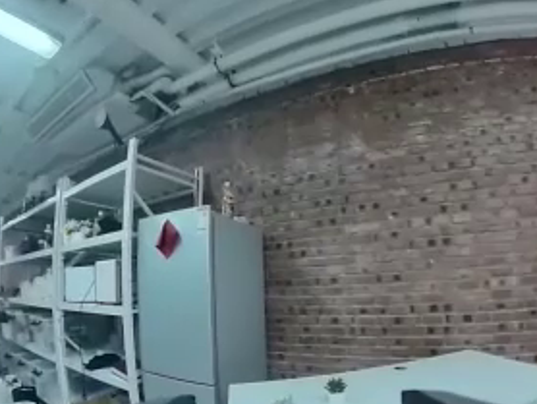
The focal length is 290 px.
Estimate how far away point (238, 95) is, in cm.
194.8
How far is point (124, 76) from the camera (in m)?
1.922
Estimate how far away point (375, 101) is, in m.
1.573
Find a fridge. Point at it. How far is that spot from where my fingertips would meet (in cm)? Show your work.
Where the fingertips would meet: at (309, 376), depth: about 11.0 cm
Fridge: at (199, 261), depth: about 127.9 cm
Ahead = object depth - fingertip depth = 127.9 - 11.0 = 116.9 cm
Right of the fingertips: about -41.4 cm
Down from the fingertips: about 3.2 cm
Total distance = sqrt(ahead^2 + right^2 + down^2) = sqrt(116.9^2 + (-41.4)^2 + 3.2^2) = 124.1 cm
